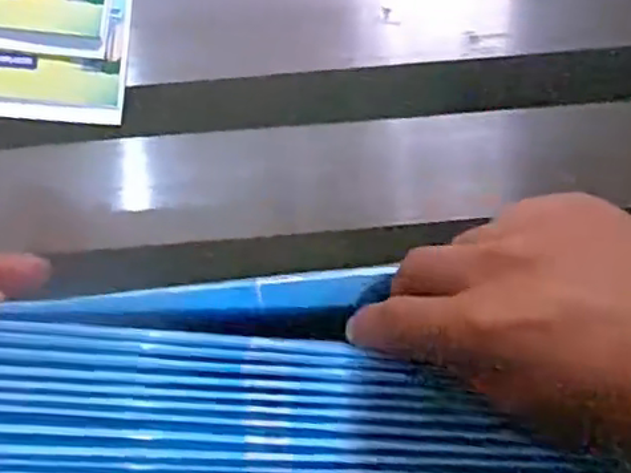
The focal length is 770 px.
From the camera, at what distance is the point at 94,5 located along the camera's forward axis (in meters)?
0.416

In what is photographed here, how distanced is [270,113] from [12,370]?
0.669 ft

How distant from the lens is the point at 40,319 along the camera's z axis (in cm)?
31.9

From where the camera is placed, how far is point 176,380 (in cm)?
32.8

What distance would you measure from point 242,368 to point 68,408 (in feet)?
0.251

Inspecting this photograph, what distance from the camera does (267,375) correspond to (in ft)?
1.064

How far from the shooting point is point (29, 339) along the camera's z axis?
31.9 centimetres

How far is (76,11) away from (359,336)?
0.806 ft

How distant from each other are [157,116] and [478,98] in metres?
0.183

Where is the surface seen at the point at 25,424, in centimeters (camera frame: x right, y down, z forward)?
(-12.2, 7.9, 32.3)

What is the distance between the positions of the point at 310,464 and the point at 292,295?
0.233 ft

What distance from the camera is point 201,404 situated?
0.328 meters

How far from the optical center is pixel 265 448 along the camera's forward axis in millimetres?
328

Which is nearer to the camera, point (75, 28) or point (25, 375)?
point (25, 375)

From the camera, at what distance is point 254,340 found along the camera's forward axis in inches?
12.69

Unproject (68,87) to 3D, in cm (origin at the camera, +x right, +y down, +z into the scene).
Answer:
(-13.9, -8.4, 42.2)

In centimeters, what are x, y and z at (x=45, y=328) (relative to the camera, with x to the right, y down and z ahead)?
(-11.4, 3.9, 32.1)

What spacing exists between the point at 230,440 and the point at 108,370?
0.060m

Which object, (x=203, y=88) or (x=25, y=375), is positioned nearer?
(x=25, y=375)

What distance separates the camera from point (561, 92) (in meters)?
0.433
